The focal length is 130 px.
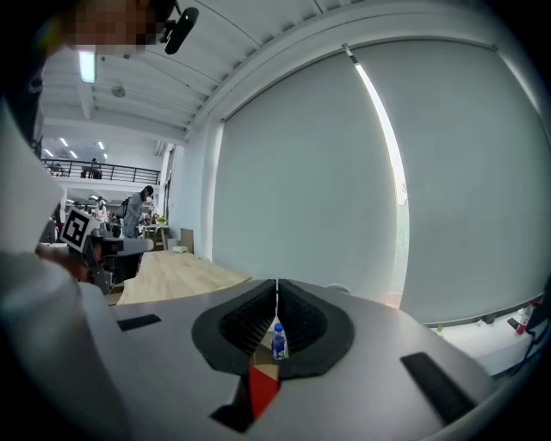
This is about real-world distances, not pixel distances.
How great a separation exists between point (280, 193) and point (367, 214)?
611mm

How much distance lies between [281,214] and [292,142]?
22.27 inches

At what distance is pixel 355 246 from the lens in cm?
67.7

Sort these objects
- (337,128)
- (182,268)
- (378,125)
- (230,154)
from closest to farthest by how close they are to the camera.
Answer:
(378,125) < (337,128) < (182,268) < (230,154)

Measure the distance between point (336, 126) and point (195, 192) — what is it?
5.491 feet

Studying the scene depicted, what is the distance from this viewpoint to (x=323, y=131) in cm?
77.6

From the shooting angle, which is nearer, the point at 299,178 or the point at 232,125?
the point at 299,178

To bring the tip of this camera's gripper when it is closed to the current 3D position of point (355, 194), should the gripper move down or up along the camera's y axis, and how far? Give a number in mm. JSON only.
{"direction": "up", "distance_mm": 174}

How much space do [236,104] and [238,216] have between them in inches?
55.86

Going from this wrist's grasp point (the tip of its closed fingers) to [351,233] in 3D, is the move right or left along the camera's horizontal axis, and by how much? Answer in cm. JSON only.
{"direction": "right", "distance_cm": 44.9}

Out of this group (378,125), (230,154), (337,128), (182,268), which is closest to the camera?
(378,125)

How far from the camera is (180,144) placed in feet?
6.68

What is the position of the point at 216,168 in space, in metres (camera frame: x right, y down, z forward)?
(-0.764, -0.604, 1.544)

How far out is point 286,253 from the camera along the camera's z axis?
95.1 cm

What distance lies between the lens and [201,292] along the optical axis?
581 millimetres

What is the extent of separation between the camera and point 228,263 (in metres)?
1.40

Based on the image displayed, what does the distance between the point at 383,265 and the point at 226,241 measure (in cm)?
142.5

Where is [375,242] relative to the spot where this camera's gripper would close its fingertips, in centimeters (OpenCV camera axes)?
(56.2, 9.8, 50.5)

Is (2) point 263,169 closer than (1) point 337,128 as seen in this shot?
No

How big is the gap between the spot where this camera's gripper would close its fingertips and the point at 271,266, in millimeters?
994

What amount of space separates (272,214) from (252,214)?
22.7 centimetres

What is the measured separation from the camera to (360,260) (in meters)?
0.66

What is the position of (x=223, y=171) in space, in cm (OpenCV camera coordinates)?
(-63.7, -52.9, 148.2)

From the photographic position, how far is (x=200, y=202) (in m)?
1.42

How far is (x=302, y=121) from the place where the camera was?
34.00 inches

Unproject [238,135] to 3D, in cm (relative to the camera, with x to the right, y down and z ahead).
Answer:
(-43.5, -92.0, 133.9)

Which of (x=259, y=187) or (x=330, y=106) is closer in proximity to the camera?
(x=330, y=106)
